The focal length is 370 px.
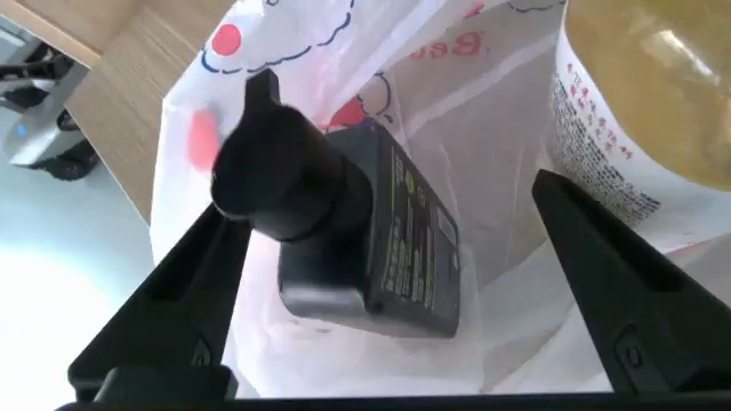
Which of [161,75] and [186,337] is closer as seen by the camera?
[186,337]

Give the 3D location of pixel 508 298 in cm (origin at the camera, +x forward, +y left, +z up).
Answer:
(17.3, -6.7, -4.4)

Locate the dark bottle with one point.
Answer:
(399,257)

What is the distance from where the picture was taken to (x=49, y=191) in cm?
150.7

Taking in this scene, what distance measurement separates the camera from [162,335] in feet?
0.236

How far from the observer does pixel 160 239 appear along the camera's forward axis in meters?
0.139

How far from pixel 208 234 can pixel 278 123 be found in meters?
0.034

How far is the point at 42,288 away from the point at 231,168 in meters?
1.744

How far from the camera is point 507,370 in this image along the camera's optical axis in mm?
158

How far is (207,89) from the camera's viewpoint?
0.128 m

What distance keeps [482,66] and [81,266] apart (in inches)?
62.08

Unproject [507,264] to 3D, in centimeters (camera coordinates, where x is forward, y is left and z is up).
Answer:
(17.9, -6.9, -2.9)

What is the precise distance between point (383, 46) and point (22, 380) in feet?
5.593

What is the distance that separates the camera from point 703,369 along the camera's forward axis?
6.2 cm

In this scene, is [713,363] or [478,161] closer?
[713,363]

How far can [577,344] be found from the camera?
14.8 centimetres

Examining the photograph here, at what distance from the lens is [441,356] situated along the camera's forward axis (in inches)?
6.52

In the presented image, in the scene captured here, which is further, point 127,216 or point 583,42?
point 127,216
